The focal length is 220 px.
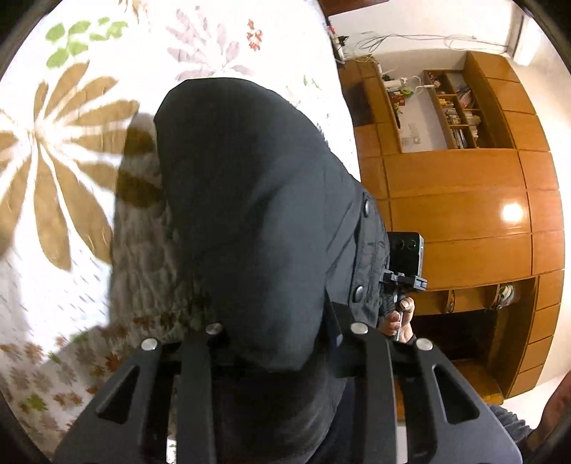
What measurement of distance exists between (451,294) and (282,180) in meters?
1.930

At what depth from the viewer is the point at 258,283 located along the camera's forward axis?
3.33 inches

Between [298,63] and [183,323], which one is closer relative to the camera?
[183,323]

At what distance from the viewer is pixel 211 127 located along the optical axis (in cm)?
9.1

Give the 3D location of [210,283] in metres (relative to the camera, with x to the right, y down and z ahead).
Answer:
(-0.034, 0.022, 0.093)

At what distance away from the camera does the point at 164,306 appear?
11.7 cm

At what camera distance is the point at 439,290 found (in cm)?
134.7

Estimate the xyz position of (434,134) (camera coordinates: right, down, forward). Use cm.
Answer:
(165.8, -113.1, 185.5)

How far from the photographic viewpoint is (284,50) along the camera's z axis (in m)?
0.330

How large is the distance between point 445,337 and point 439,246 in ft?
3.603

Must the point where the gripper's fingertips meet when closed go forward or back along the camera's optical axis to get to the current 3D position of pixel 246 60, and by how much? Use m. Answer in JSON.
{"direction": "forward", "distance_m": 0.097}

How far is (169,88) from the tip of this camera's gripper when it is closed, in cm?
18.4

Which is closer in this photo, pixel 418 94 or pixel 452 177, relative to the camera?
pixel 452 177

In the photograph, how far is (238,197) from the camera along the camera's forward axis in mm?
89

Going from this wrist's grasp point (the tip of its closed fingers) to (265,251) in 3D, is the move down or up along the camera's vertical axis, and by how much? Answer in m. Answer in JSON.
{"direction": "up", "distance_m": 0.028}

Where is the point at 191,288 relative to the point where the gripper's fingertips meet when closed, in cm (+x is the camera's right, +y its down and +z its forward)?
(-6.5, 0.2, 0.7)

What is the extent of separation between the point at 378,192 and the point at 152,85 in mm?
1763

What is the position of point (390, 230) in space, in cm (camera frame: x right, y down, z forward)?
(81.9, -3.7, 158.7)

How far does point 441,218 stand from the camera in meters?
1.369

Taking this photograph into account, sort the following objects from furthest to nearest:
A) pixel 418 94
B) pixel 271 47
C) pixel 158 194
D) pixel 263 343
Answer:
1. pixel 418 94
2. pixel 271 47
3. pixel 158 194
4. pixel 263 343

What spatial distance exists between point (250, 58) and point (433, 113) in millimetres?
2653

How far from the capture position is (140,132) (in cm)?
11.1

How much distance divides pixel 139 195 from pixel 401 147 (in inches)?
75.27

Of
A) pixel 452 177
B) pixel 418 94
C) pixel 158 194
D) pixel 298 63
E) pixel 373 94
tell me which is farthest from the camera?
pixel 418 94

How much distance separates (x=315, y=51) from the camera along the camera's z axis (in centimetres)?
53.4

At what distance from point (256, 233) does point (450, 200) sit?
180.9 centimetres
